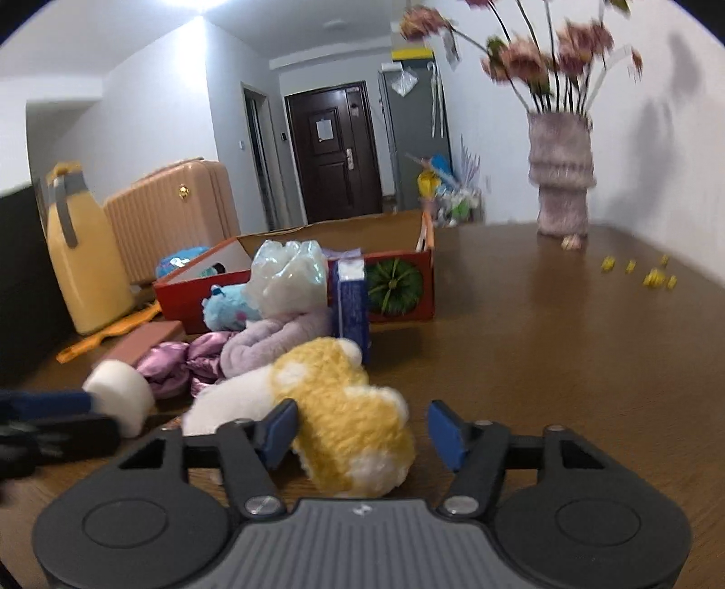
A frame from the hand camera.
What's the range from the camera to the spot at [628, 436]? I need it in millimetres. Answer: Estimated at 151 millimetres.
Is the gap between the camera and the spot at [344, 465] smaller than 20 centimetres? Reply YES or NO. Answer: YES
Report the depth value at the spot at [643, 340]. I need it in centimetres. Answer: I'd say 22.7 centimetres.
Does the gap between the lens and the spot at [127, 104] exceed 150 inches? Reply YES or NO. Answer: NO
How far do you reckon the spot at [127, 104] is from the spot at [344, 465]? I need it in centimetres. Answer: I get 375.3 centimetres.
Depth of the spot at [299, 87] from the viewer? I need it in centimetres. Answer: The camera is 384.2 centimetres from the spot at [299, 87].
